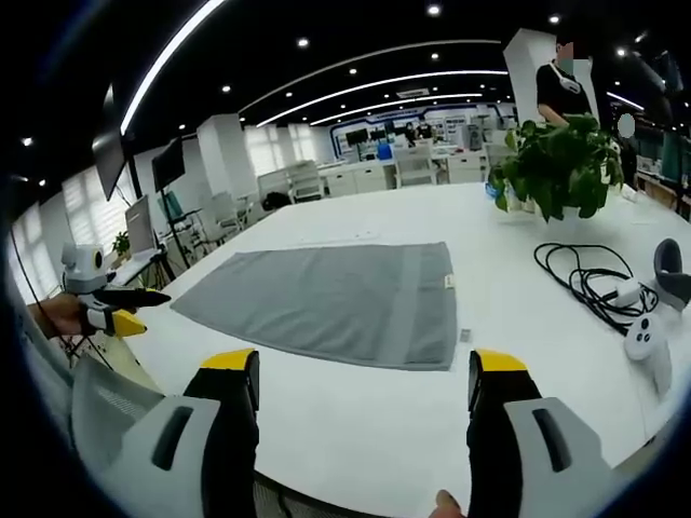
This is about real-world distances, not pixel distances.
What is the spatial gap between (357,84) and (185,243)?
482.1cm

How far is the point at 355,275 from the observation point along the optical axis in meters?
0.472

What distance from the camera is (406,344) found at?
284 millimetres

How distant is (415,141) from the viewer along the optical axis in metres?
3.097

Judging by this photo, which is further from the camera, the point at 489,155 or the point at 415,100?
the point at 415,100

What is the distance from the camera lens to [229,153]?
3.828 meters

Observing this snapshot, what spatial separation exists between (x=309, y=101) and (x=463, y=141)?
153.84 inches

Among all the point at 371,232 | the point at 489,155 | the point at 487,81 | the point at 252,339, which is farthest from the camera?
the point at 487,81

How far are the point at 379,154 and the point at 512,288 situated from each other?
356.5 cm

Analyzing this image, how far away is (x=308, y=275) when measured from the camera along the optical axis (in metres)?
0.512

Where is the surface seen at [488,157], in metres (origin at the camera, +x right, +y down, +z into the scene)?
(1.550, -1.132, 2.217)

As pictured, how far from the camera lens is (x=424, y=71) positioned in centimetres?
372.0

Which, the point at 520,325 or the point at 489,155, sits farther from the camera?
the point at 489,155

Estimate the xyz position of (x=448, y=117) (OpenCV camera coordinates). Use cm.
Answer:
(262.6, -390.8, 538.1)

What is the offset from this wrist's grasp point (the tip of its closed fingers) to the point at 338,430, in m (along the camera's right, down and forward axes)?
(-0.031, 0.134, 0.062)

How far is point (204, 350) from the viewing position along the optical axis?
329 millimetres

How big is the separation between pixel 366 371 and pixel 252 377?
0.208 m

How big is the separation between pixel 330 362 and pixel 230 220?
11.677 feet

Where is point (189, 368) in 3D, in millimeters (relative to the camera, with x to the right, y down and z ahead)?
(-299, 207, 286)

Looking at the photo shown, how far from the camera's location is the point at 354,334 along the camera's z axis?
0.322m

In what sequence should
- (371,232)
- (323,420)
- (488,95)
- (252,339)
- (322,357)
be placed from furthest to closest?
(488,95) > (371,232) > (252,339) > (322,357) > (323,420)

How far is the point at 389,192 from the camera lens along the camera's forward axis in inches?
43.74

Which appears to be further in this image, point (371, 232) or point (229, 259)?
point (229, 259)

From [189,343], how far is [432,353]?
45.1cm

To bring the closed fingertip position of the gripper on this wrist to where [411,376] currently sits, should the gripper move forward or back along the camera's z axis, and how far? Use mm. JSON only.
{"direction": "forward", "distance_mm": 110}

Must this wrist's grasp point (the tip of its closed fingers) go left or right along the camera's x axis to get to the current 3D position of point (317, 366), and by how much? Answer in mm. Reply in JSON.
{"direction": "left", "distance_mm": 64}

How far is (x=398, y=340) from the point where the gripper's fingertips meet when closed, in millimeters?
183
